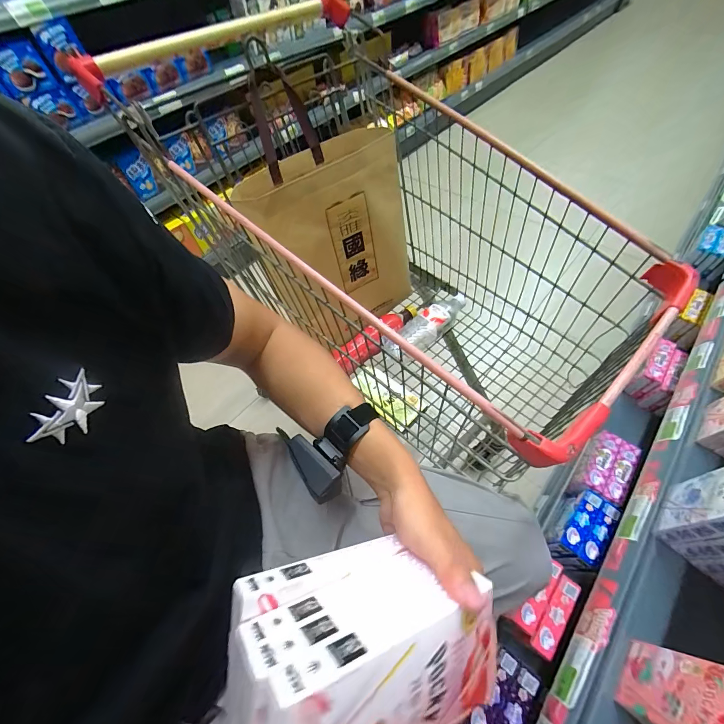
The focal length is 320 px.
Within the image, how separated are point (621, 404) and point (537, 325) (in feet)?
1.726

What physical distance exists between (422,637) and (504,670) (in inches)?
21.04

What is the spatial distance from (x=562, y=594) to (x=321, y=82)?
41.83 inches

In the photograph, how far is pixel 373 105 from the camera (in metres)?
0.700

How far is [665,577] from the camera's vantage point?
16.99 inches

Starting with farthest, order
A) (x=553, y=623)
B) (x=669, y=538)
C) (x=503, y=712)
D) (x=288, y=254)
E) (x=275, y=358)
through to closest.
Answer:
(x=553, y=623)
(x=503, y=712)
(x=669, y=538)
(x=288, y=254)
(x=275, y=358)

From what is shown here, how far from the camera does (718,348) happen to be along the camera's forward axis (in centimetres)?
59.6

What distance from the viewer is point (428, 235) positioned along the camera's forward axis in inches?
29.62

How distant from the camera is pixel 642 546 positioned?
45.8 centimetres

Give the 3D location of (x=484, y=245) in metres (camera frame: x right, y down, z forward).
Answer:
(0.240, -0.229, 0.631)

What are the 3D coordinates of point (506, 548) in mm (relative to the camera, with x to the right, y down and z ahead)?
(166, 214, 370)

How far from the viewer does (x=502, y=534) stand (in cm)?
37.8

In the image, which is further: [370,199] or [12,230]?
[370,199]

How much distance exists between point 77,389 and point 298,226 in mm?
436

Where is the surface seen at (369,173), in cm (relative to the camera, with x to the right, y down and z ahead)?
(1.3, -31.5, 53.9)

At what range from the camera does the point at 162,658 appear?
0.256 metres

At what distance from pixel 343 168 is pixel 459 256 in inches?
12.70

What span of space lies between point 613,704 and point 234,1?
6.507 feet

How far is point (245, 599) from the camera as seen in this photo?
193 mm

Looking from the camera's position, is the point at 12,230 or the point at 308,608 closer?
the point at 12,230

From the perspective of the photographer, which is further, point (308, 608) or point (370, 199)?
point (370, 199)

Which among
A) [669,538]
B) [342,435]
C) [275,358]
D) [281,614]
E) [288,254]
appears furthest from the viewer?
[669,538]

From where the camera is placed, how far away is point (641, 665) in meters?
0.364
